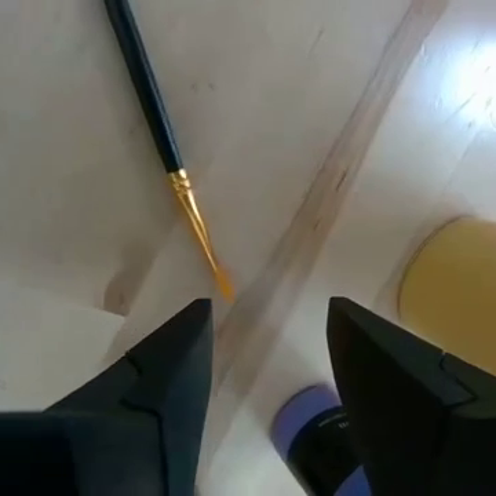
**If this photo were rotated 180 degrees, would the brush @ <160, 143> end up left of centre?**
no

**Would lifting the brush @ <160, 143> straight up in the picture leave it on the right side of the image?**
no

